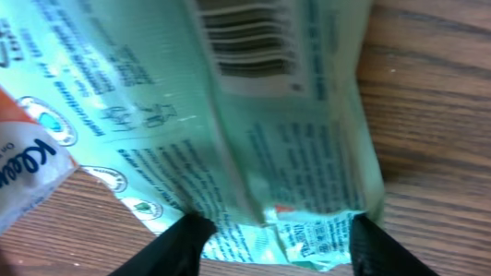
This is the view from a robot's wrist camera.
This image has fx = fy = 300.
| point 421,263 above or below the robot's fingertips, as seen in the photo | Below. |
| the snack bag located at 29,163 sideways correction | 80 mm left. |
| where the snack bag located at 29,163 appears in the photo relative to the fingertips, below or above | Above. |
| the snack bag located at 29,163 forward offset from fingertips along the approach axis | 8 mm. |
